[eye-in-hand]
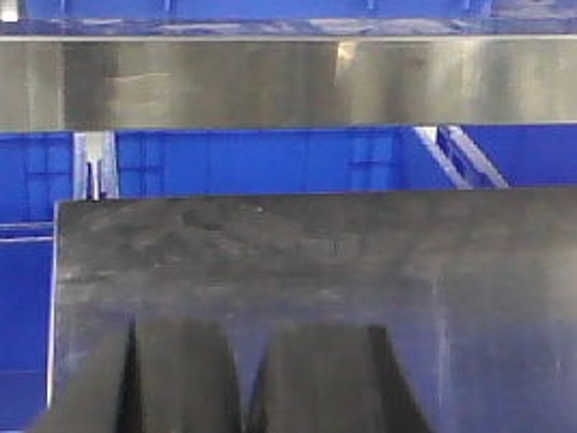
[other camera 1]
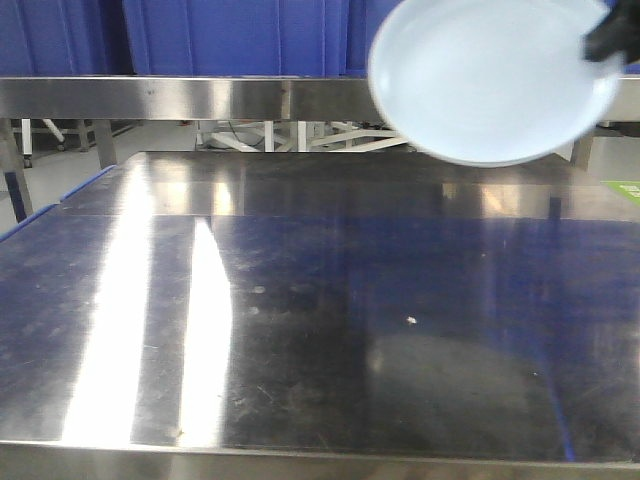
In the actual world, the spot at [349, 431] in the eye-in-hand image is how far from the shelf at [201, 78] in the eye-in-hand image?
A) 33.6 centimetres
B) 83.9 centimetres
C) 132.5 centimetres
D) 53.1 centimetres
D) 53.1 centimetres
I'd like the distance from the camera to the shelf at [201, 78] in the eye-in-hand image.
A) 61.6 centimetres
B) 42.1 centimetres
A) 61.6 centimetres
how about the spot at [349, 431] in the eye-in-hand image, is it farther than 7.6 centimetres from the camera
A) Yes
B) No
A) Yes
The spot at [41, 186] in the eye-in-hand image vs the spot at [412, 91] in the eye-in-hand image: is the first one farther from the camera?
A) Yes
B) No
A) Yes
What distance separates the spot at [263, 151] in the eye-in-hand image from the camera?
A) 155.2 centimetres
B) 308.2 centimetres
A) 155.2 centimetres
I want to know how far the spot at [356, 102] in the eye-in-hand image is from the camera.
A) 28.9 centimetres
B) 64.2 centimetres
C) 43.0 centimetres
B) 64.2 centimetres
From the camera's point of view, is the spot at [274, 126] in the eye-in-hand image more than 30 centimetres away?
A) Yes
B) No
A) Yes
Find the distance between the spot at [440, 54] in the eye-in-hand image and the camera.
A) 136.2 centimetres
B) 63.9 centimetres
B) 63.9 centimetres
